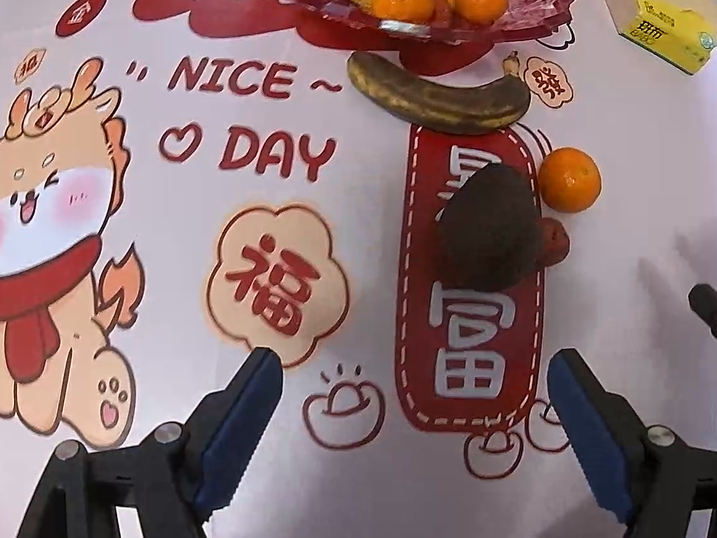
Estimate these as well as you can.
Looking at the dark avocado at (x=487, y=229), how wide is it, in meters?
~0.057 meters
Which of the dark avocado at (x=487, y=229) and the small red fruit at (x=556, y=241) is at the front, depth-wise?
The dark avocado
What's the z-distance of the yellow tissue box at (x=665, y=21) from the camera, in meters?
~0.320 meters
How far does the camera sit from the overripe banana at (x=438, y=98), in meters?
~0.229 meters
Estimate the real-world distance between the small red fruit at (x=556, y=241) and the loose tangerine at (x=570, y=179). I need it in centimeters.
~4.4 centimeters
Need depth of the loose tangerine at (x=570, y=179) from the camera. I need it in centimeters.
~23.6 centimeters
